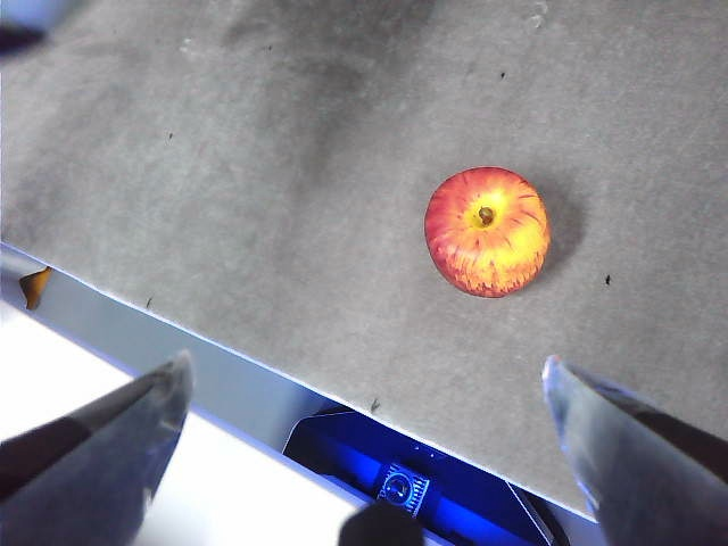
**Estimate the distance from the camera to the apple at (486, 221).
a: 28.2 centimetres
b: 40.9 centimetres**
a

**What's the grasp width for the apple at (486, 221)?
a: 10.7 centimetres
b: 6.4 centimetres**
b

